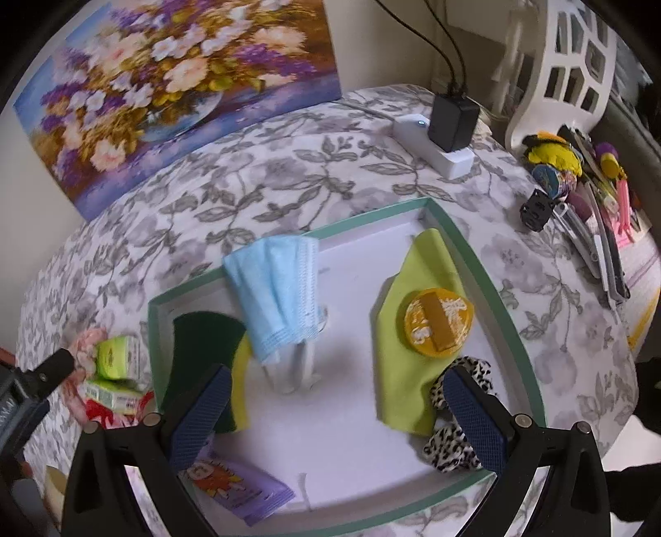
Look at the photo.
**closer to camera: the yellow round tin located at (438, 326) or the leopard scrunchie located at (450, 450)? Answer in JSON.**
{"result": "leopard scrunchie"}

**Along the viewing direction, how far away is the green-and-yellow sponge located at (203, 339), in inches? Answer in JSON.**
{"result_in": 7.1}

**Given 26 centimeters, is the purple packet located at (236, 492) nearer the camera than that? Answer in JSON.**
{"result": true}

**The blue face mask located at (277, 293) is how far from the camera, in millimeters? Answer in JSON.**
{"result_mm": 179}

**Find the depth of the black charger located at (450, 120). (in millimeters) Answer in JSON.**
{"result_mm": 205}

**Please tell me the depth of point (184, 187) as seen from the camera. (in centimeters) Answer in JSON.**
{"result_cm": 30.9}

